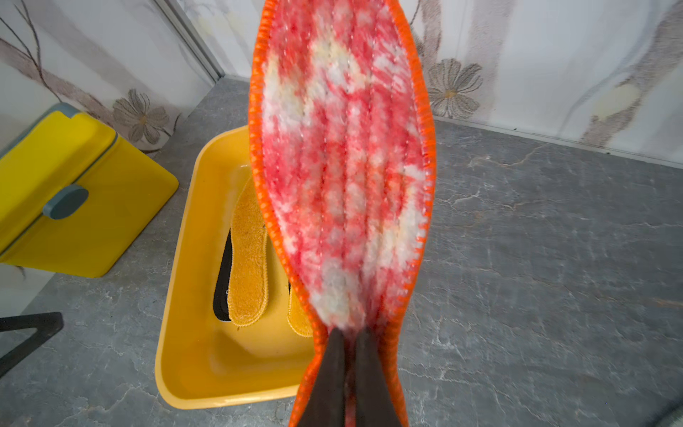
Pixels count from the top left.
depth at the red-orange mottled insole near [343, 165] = 0.093 metres
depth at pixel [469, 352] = 0.269 metres
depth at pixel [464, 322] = 0.282 metres
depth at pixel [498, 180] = 0.348 metres
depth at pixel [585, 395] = 0.234 metres
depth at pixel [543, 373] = 0.248 metres
